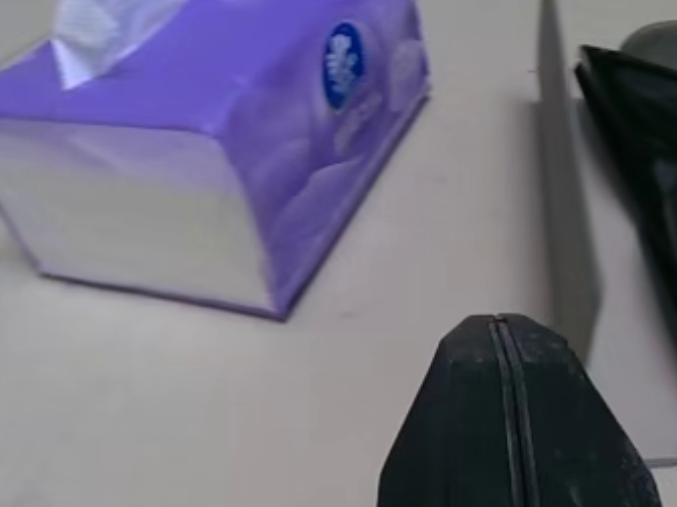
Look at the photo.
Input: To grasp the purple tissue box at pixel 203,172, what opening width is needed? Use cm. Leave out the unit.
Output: 8.2
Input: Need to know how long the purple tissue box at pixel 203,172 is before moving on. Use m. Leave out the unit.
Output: 0.147
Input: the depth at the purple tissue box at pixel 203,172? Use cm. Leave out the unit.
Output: 19.5
